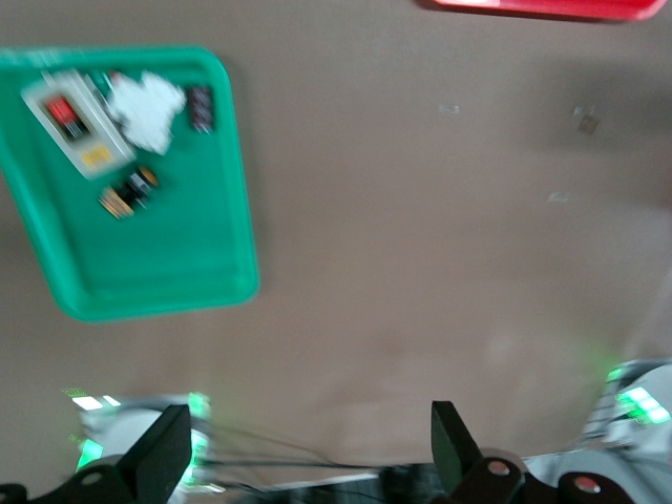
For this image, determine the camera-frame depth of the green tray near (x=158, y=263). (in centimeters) Approximately 56.5 cm.
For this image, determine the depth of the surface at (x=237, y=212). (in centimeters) I'd say 54.3 cm.
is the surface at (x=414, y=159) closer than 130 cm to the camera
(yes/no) yes
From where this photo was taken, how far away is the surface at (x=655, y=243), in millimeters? I'd say 724 mm.
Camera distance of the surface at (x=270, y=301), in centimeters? That's 63.0 cm.
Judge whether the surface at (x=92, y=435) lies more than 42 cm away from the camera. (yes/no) yes
